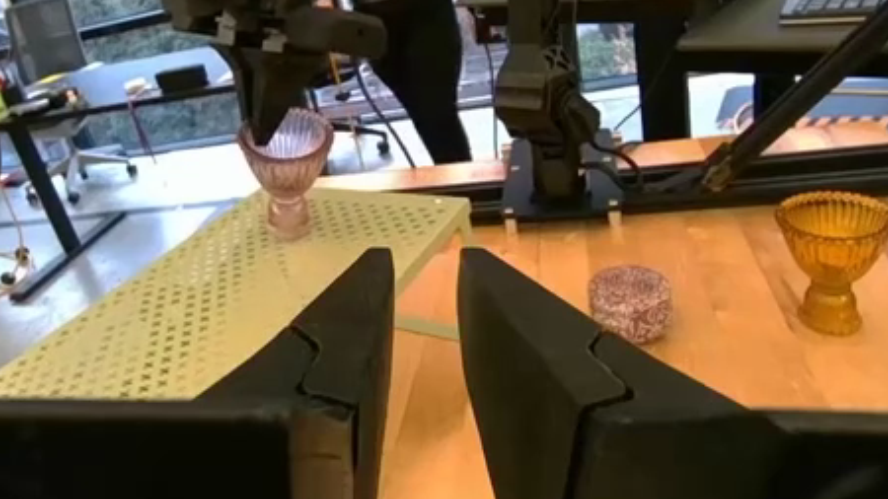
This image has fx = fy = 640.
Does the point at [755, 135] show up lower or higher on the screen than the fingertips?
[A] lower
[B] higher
B
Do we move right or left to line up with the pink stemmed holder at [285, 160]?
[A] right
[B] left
B
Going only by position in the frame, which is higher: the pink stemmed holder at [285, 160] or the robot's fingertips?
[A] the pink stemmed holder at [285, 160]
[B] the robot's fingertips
A
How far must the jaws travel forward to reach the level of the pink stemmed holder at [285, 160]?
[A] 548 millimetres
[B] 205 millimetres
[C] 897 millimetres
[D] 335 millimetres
D
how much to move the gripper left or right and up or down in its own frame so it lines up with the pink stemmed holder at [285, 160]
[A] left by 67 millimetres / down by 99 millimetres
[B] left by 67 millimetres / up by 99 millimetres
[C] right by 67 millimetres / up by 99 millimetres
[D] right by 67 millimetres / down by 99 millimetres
A
